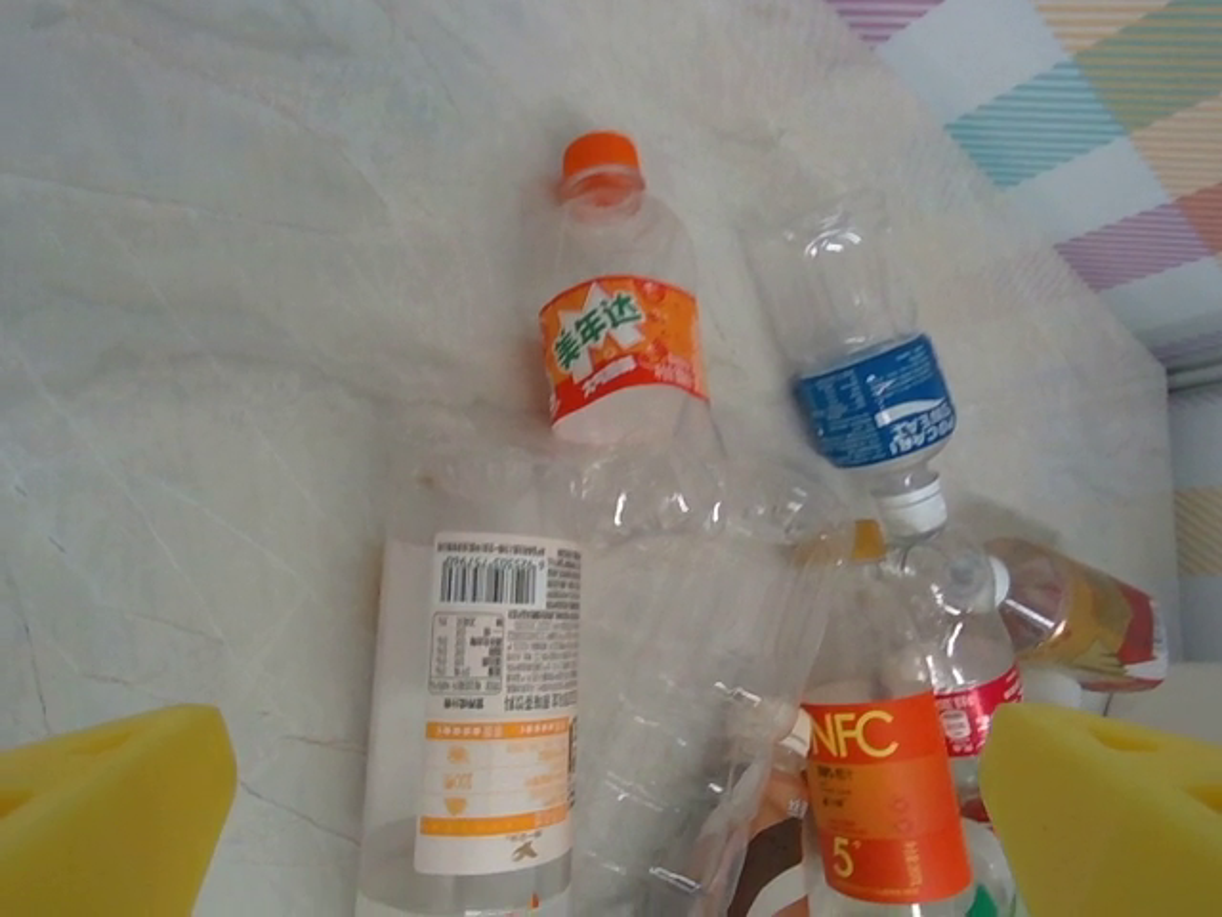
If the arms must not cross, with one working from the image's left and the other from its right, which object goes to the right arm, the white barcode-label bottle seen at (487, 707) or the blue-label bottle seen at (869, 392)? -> the blue-label bottle
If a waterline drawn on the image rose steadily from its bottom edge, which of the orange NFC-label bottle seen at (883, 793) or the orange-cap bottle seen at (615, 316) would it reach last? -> the orange-cap bottle
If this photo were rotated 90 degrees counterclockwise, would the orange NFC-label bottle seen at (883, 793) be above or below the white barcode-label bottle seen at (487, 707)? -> above
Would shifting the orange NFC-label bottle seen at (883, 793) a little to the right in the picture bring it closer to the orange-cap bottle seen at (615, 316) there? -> no
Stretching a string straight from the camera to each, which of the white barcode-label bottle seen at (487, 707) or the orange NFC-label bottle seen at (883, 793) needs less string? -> the white barcode-label bottle
